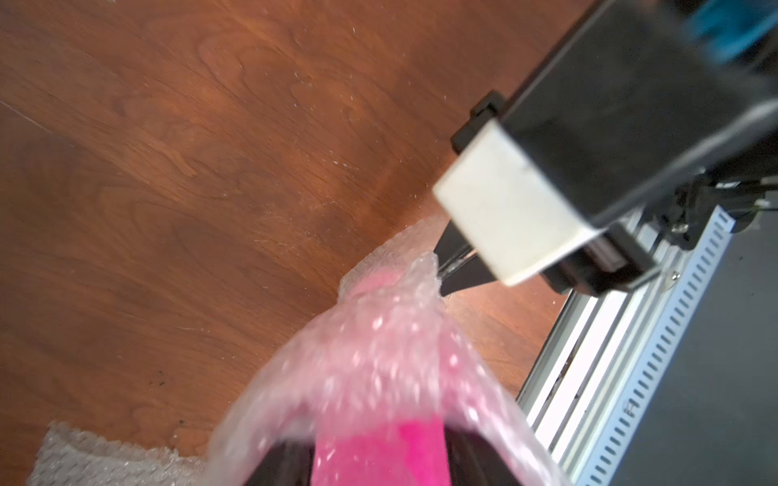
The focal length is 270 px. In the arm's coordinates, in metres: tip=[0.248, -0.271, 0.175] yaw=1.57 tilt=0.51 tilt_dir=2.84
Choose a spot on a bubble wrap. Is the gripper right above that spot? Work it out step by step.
Bubble wrap: pixel (77, 459)
Spot straight below the gripper: (356, 312)
Gap right in the picture ≈ -0.217 m
Gap up in the picture ≈ -0.098 m
Picture right, in the arm's axes = (cos(yaw), sin(yaw)) = (cos(1.57), sin(1.57)) = (0.001, 1.000)
Picture up, in the arm's axes = (-sin(yaw), cos(yaw)) = (-1.000, 0.001)
Move = gap right * picture right + gap up * picture up = -0.217 * (0.001, 1.000) + (-0.098) * (-1.000, 0.001) = (0.098, -0.217) m
New position = tip + move = (0.248, -0.271) + (0.098, -0.217) = (0.346, -0.488) m
Length of the move = sqrt(0.098^2 + (-0.217)^2) = 0.238 m
Lined up (within 0.02 m)? 0.238 >= 0.02, so no
